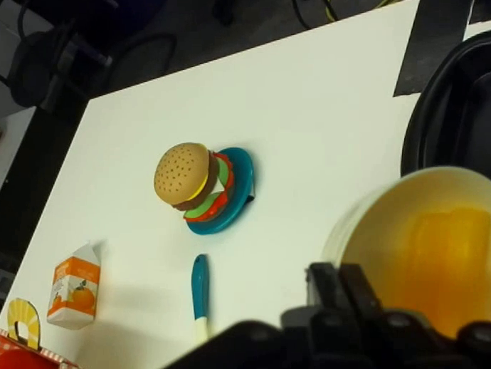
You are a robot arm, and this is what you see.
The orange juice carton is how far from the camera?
60.3 cm
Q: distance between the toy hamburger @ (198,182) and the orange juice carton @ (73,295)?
22.3 cm
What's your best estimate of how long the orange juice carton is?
10.0 cm
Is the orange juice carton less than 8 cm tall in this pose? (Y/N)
Y
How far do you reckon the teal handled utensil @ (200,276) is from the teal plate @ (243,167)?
11.6 cm
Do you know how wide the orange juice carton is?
5.2 cm
